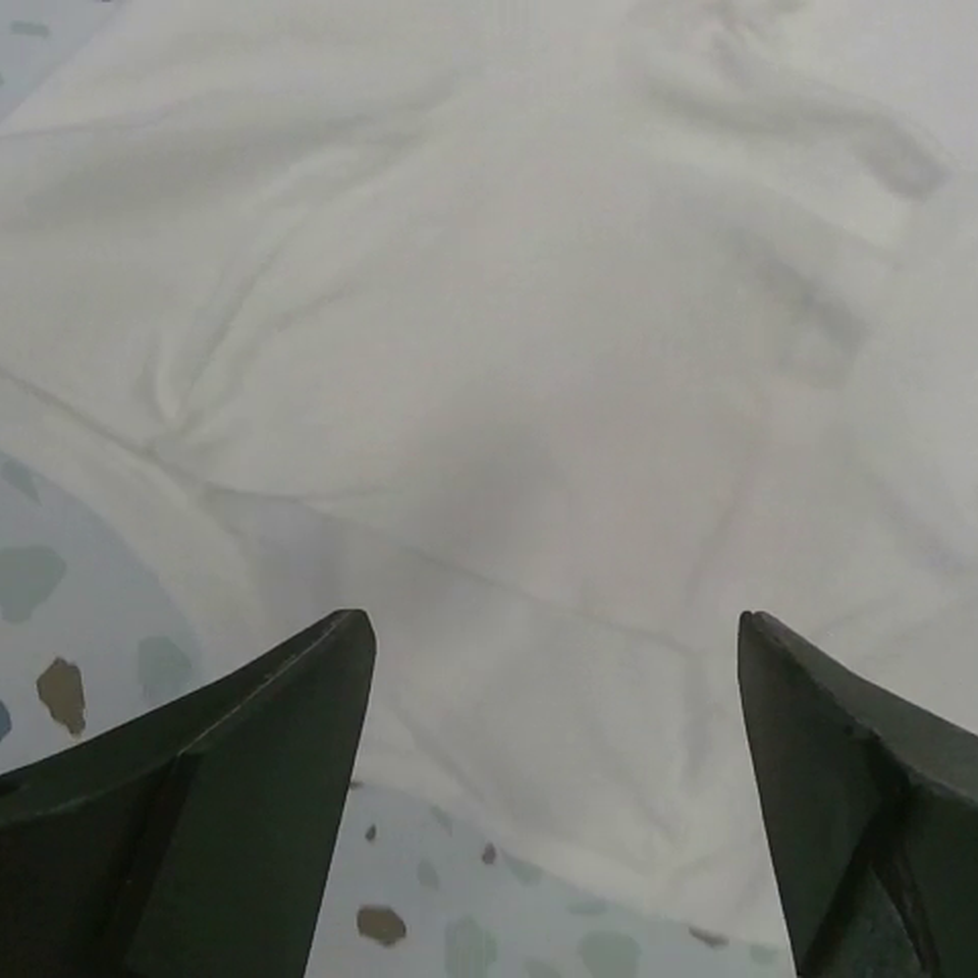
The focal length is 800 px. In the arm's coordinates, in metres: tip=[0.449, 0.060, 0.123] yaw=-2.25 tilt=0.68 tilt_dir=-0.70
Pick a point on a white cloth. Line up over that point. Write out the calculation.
White cloth: pixel (471, 304)
Spot straight below the gripper: (560, 514)
Error right in the image: about -0.028 m
Error up in the image: about 0.068 m
Image right, in the arm's axes = (cos(yaw), sin(yaw)) = (cos(-2.25), sin(-2.25)) = (-0.628, -0.778)
Image up, in the arm's axes = (-sin(yaw), cos(yaw)) = (0.778, -0.628)
Move = error right * image right + error up * image up = -0.028 * (-0.628, -0.778) + 0.068 * (0.778, -0.628) = (0.070, -0.021) m
New position = tip + move = (0.449, 0.060) + (0.070, -0.021) = (0.519, 0.039) m
Distance to move = sqrt(0.070^2 + (-0.021)^2) = 0.073 m
Lined up already (within 0.02 m)? 0.073 >= 0.02, so no
